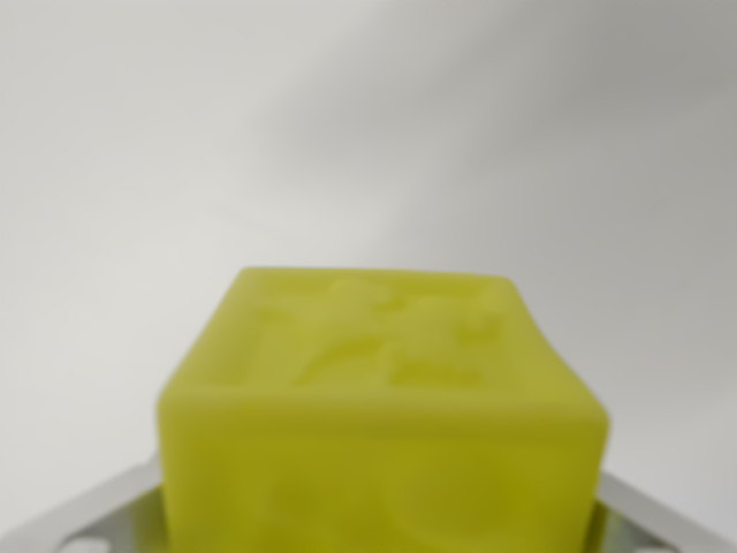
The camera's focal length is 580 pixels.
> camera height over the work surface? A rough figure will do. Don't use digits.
two hundred eighty millimetres
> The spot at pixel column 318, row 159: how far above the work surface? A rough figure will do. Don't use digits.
zero millimetres
